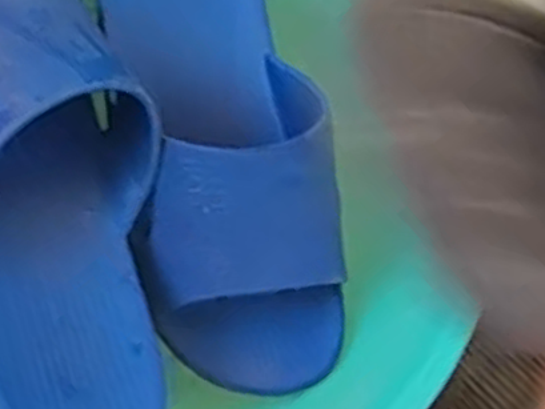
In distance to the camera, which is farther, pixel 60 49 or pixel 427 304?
pixel 427 304

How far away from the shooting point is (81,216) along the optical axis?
42.0cm

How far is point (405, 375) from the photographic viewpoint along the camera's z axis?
431mm

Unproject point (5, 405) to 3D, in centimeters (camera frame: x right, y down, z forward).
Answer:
(-11.2, 8.5, 36.5)

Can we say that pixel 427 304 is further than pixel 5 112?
Yes

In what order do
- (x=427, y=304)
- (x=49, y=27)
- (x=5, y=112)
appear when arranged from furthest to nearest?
1. (x=427, y=304)
2. (x=49, y=27)
3. (x=5, y=112)

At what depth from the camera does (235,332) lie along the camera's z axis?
45.0 cm

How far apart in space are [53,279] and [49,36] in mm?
112

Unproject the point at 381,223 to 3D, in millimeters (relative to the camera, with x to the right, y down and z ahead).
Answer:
(57, 10, 472)

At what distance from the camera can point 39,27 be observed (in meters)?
0.39

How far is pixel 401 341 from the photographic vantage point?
44.4 centimetres

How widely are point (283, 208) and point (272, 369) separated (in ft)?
0.30

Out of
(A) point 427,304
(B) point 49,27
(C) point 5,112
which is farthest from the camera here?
(A) point 427,304

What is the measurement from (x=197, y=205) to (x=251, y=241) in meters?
0.03

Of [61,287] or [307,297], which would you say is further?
[307,297]

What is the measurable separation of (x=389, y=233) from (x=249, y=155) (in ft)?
0.32

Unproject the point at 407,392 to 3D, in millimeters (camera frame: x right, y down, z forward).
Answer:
(63, 88, 427)

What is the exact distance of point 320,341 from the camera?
1.525 feet

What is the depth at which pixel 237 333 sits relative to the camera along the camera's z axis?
451mm

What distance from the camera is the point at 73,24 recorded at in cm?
40.8

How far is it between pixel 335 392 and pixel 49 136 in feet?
0.63

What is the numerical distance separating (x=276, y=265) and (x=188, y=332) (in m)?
0.06

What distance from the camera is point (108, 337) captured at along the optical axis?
403 mm
